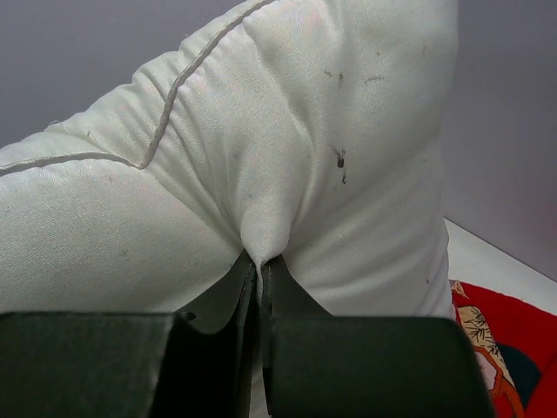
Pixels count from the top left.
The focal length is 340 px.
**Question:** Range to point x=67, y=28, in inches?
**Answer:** 24.3 inches.

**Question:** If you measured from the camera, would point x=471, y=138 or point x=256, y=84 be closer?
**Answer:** Point x=256, y=84.

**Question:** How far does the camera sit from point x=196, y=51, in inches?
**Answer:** 5.4 inches.

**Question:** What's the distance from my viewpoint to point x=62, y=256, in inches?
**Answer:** 4.9 inches.

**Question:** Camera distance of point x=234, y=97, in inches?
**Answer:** 5.3 inches.

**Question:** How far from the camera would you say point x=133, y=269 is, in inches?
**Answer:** 5.2 inches.

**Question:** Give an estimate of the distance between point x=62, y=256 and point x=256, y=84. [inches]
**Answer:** 3.9 inches.

